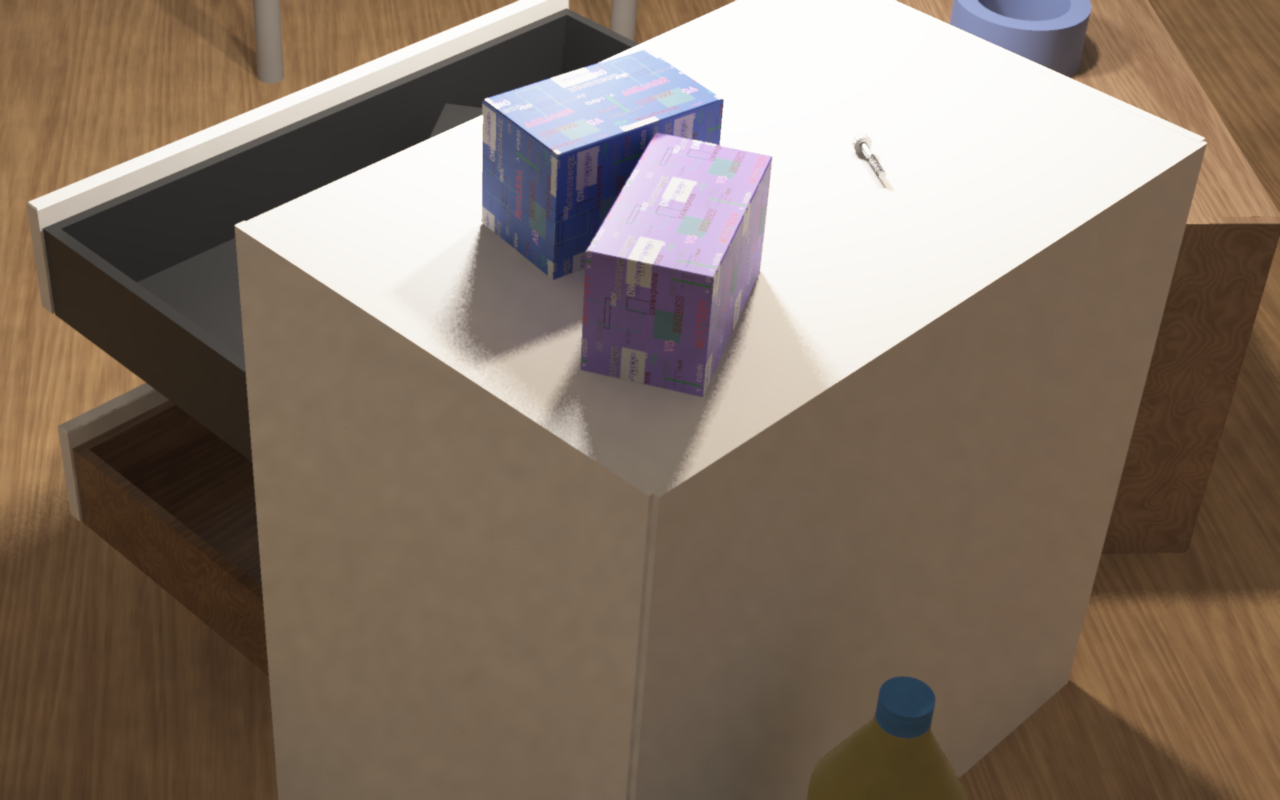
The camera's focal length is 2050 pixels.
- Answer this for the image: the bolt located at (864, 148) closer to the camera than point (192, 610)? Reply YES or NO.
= YES
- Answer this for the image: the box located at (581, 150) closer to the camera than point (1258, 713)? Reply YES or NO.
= YES
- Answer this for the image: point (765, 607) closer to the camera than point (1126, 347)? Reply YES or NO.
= YES
